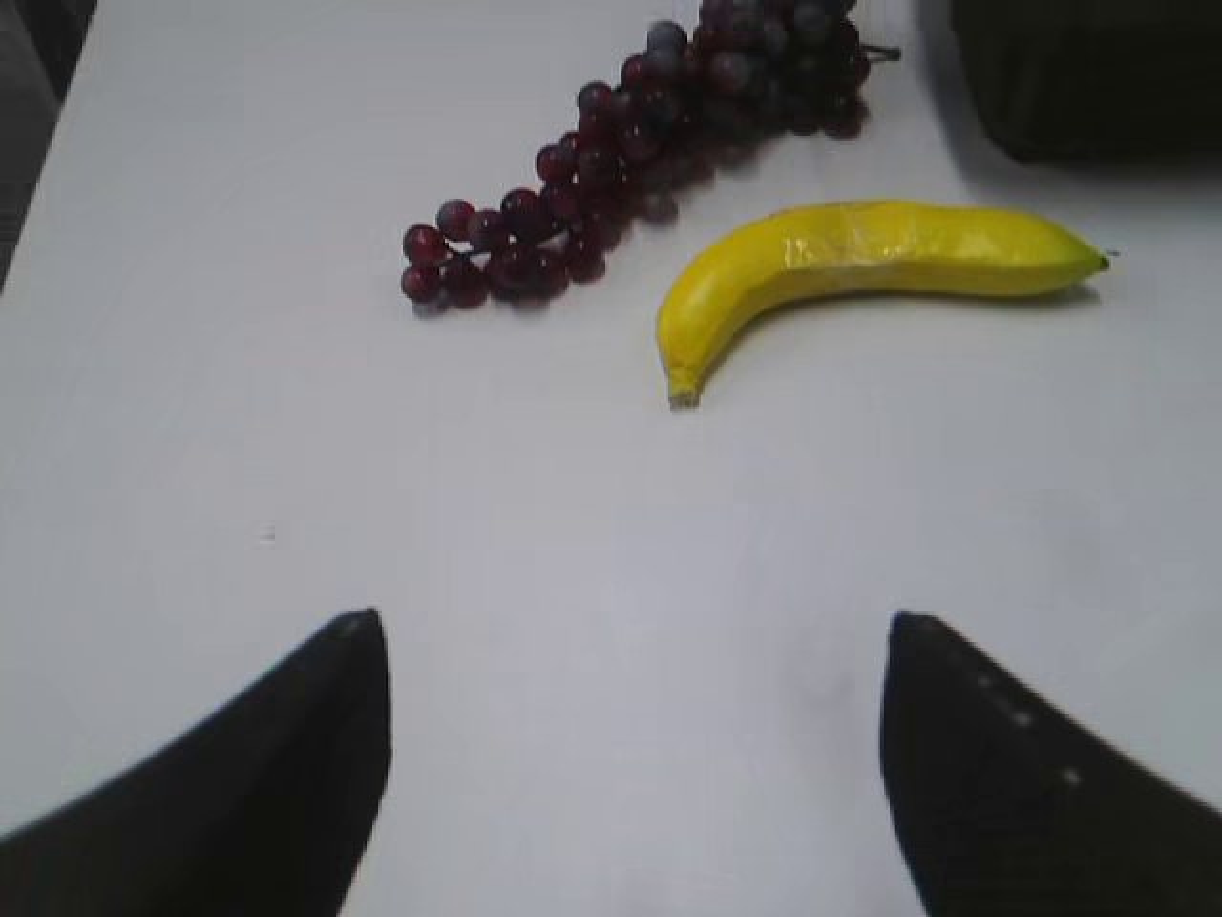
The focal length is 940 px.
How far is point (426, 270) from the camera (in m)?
0.389
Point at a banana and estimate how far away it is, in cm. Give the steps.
Pixel: (869, 268)
Opposite edges: (656, 333), (1040, 216)
Span in pixels = √((1040 - 656)² + (333 - 216)²) = 401 px
Physical span ≈ 15.6 cm
Distance from the camera = focal length · physical span / span in pixels = 940 · 15.6 / 401 = 36.6 cm
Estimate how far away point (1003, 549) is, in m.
0.329
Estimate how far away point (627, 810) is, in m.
0.296
